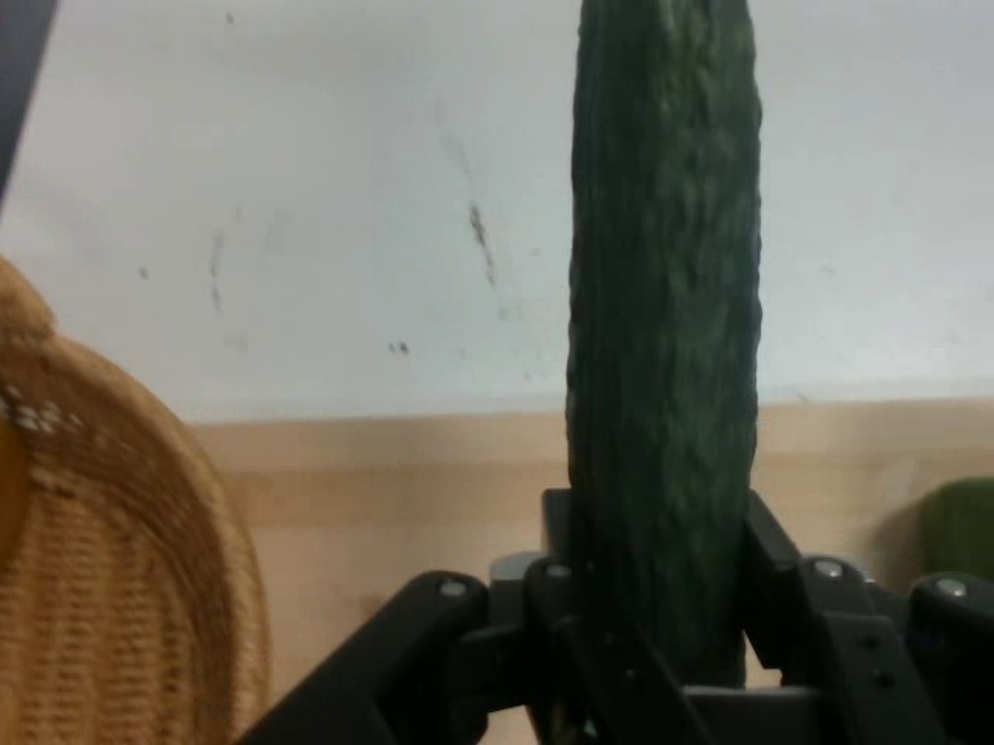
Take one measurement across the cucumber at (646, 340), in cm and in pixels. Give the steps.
Actual size ≈ 3.0 cm
Endpoints: (571, 338), (757, 343)
Size in the image = √((757 - 571)² + (343 - 338)²) = 186 px
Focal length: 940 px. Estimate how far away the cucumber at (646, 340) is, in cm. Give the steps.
Distance from the camera = focal length × actual size / size in the image = 940 × 3.0 / 186 = 15.2 cm
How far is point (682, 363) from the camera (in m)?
0.148
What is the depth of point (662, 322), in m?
0.147
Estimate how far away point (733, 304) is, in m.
0.150
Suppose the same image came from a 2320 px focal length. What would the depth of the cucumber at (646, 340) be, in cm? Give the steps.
Distance from the camera = focal length × actual size / size in the image = 2320 × 3.0 / 186 = 37.4 cm
